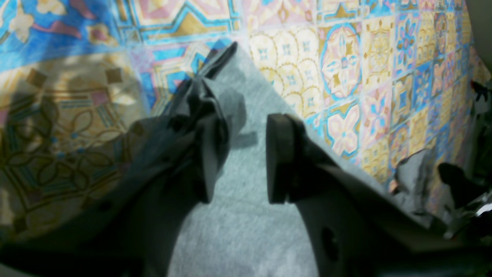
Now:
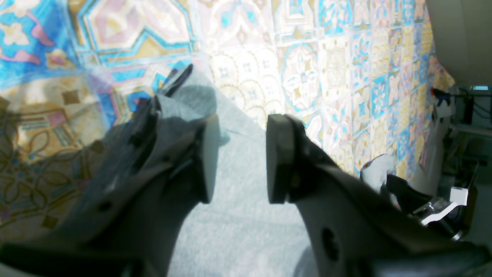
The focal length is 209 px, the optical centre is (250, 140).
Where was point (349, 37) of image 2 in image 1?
[396, 18]
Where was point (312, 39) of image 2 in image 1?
[356, 19]
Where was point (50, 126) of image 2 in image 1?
[93, 105]
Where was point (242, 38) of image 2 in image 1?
[283, 16]
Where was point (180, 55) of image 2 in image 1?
[220, 34]
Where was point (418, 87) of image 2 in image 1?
[460, 78]
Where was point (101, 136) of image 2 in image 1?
[141, 118]
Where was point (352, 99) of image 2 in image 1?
[393, 88]
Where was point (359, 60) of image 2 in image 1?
[405, 44]
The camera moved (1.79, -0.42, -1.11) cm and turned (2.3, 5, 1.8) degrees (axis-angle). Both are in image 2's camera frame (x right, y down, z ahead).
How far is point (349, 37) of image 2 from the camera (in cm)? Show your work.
Same point in image 1: (396, 18)
Lens distortion: small
Corrected for the turn = (396, 18) rotated by (-2.3, -5, -1.8) degrees = (364, 31)
Parallax in x = 364 − 349 = 15 px
Pixels from centre = 364 − 250 = 114 px
Depth = (focal length × move right − pixels from centre × move ahead) ÷ parallax = (209 × 1.79 − 114 × (-1.11)) ÷ 15 = (374.11 − (-126.54)) ÷ 15 = 500.65 ÷ 15 = 33.4 cm
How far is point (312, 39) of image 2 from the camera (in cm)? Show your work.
Same point in image 1: (356, 19)
Lens distortion: small
Corrected for the turn = (356, 19) rotated by (-2.3, -5, -1.8) degrees = (329, 31)
Parallax in x = 329 − 312 = 17 px
Pixels from centre = 329 − 250 = 79 px
Depth = (focal length × move right − pixels from centre × move ahead) ÷ parallax = (209 × 1.79 − 79 × (-1.11)) ÷ 17 = (374.11 − (-87.69)) ÷ 17 = 461.8 ÷ 17 = 27.2 cm
